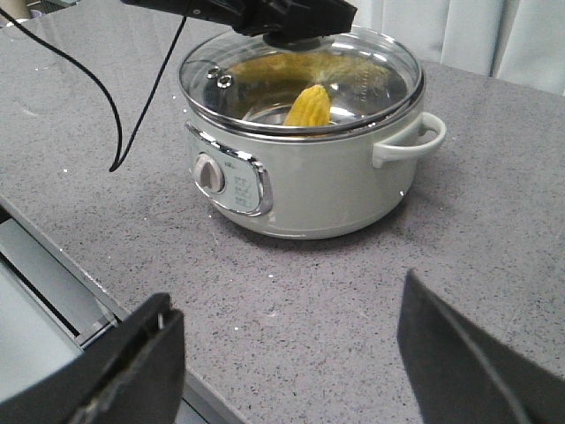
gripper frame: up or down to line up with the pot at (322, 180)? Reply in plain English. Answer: In gripper coordinates, pointing straight at the pot at (322, 180) requires the gripper to move down.
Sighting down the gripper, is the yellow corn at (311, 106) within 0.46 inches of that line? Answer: No
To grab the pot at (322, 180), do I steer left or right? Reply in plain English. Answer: Measured against the claw, the pot lies right.
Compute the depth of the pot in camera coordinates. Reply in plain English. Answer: The pot lies at roughly 14.7 inches from the camera.
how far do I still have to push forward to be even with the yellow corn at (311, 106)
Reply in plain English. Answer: The fingertips would draw even with the yellow corn at (311, 106) after a forward move of 15.0 inches.
